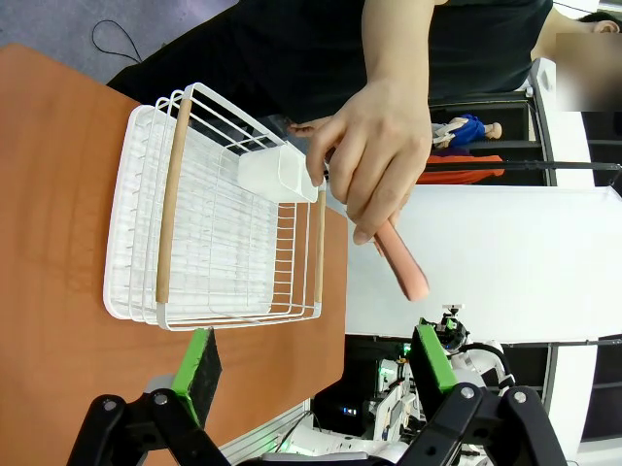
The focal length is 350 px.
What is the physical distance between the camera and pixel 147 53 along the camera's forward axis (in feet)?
4.360

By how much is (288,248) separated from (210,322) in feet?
1.075

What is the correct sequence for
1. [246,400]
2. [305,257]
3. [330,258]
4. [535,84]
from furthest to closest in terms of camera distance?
[535,84], [330,258], [305,257], [246,400]

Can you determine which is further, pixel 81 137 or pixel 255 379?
pixel 255 379

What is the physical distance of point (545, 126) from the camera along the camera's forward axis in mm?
4211

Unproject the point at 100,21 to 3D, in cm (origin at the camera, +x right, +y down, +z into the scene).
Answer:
(-86.6, -89.8, 107.3)

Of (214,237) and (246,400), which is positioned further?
(246,400)

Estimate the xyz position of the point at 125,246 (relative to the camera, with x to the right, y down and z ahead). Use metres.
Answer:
(-0.256, 0.010, 0.445)

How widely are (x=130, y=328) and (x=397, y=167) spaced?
0.416 meters

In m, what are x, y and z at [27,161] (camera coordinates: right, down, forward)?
(-0.332, -0.091, 0.312)

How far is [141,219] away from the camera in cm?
47.7

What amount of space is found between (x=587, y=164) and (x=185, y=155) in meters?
1.950

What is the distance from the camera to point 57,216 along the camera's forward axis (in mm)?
355

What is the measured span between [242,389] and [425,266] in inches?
53.37

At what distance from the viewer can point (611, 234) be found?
1422 millimetres

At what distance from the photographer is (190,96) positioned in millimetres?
385

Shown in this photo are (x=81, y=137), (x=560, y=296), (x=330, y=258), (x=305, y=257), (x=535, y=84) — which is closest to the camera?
(x=81, y=137)

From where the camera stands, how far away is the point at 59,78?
33.7 cm

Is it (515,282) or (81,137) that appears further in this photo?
(515,282)

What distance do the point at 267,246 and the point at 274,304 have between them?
0.439ft

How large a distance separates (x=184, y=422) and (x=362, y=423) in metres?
2.645

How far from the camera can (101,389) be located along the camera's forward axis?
0.391m

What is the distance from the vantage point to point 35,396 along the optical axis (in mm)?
299
